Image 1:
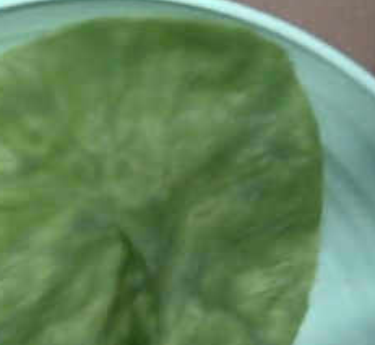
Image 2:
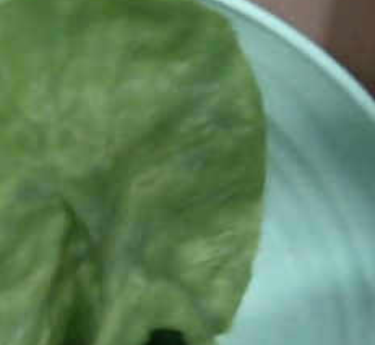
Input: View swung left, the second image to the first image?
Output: Yes.
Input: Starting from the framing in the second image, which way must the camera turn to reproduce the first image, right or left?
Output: Left.
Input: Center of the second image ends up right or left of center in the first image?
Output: Right.
